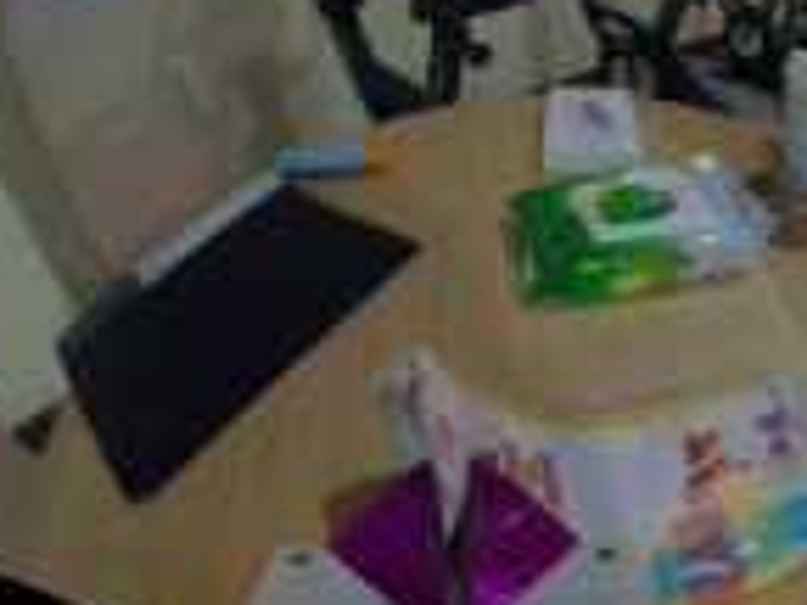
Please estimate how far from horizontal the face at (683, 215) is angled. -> 3 degrees
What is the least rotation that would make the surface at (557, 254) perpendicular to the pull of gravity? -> 25 degrees
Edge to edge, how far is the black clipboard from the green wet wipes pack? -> 82 millimetres
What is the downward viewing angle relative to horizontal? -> 44 degrees
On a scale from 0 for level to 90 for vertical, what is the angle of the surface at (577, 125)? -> 2 degrees
